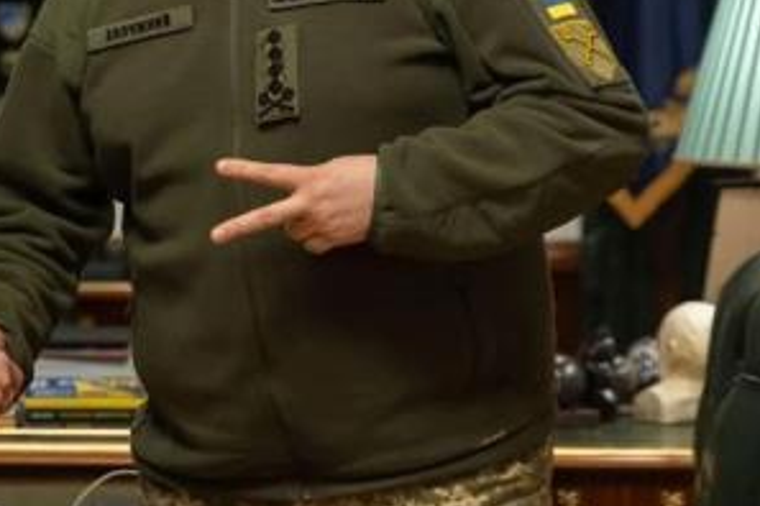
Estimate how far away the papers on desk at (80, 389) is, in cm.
369.5
